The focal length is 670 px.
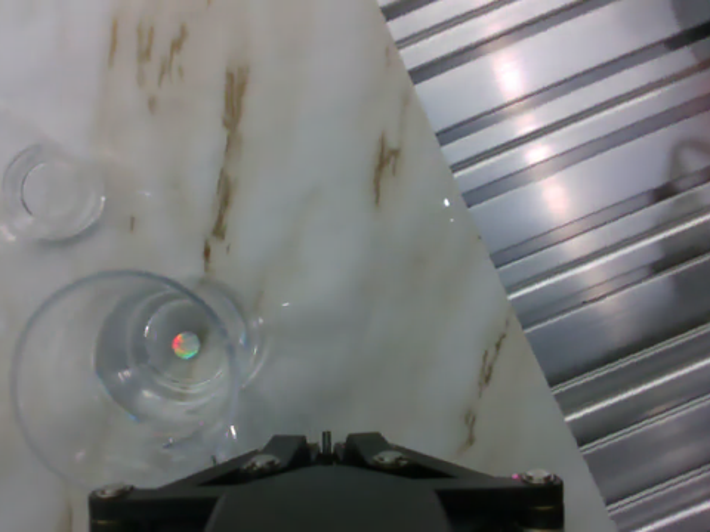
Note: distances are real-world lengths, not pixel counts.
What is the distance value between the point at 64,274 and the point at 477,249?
0.246m

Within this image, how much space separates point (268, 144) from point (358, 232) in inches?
2.94

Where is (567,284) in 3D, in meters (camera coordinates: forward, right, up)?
(0.401, 0.126, -0.011)

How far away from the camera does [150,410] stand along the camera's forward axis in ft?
1.314

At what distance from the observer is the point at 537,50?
39.2 centimetres

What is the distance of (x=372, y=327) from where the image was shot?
1.311ft

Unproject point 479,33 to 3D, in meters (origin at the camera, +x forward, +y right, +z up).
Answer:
(0.391, 0.073, 0.136)

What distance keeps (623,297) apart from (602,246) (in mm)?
33

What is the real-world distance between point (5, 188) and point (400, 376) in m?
0.260

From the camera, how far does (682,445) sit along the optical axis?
409mm

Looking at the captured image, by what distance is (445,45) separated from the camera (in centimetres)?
39.2

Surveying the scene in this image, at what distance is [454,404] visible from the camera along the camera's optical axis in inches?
15.89

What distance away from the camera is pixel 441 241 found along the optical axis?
15.63 inches

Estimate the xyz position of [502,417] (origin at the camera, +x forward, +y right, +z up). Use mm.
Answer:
(405, 88, -91)

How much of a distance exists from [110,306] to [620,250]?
0.305 meters

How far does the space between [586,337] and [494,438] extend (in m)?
0.081

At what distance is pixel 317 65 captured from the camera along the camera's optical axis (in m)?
0.390

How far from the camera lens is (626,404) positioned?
0.406m
